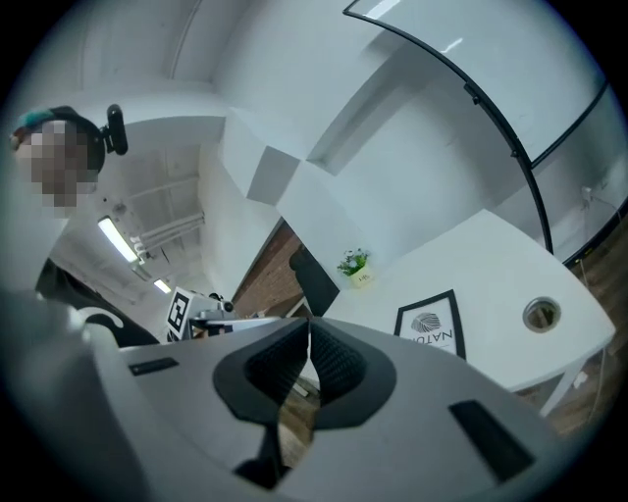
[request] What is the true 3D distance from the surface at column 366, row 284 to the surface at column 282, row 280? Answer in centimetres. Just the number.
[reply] 138
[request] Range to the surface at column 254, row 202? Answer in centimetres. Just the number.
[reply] 130
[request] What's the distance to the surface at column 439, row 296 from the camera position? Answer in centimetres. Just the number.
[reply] 28
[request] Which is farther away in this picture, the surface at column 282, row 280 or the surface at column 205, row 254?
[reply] surface at column 205, row 254
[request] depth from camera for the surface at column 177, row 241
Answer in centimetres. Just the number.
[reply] 283
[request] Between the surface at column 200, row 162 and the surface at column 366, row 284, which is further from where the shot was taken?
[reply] surface at column 200, row 162
